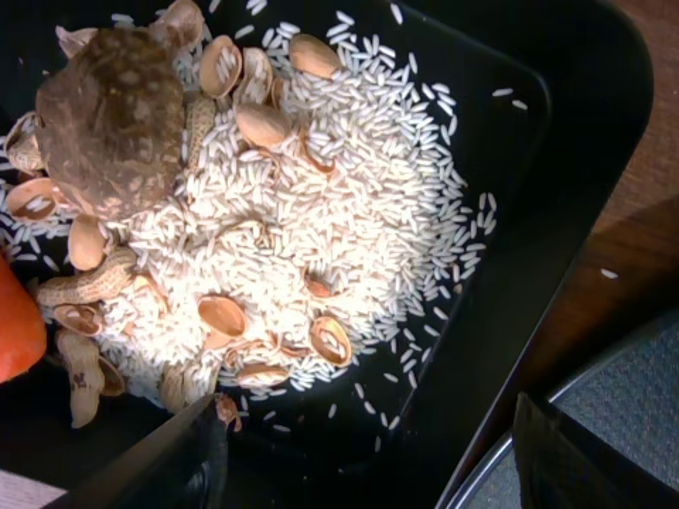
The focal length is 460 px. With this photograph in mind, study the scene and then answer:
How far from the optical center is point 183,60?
15.0 centimetres

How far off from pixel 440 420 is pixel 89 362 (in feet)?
0.42

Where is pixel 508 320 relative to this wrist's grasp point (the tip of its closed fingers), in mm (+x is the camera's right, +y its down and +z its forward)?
(48, -13, 50)

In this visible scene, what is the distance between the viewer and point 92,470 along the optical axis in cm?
15.2

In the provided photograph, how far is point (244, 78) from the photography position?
5.90 inches

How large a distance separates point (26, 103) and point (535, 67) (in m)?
0.17

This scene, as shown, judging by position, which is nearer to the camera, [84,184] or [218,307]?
[84,184]

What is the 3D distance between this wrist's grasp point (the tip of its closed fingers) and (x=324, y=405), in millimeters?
89

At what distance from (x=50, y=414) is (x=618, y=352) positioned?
0.681ft

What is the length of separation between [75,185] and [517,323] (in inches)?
5.39

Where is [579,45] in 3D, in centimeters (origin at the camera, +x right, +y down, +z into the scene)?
(6.7, -5.9, 12.3)

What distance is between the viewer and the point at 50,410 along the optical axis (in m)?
0.17

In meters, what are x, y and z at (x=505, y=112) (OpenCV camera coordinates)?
(0.056, -0.048, 0.152)

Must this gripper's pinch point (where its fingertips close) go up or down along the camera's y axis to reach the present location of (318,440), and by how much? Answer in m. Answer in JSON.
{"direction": "down", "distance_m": 0.040}

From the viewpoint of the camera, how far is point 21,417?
0.520ft

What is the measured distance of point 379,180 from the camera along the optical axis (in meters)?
0.15

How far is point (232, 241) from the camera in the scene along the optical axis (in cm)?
15.5

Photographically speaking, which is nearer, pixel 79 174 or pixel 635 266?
pixel 79 174

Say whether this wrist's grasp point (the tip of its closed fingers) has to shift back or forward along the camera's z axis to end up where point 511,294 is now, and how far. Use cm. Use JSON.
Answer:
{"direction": "forward", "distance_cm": 5.3}

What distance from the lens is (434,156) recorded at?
0.509 feet

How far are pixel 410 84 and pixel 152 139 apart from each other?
8.2cm

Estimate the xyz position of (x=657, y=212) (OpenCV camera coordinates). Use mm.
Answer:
(117, -15, 160)

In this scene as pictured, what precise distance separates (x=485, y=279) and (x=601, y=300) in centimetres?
5.0

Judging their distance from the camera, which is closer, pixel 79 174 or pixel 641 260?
pixel 79 174

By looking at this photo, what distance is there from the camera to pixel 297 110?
0.492 ft
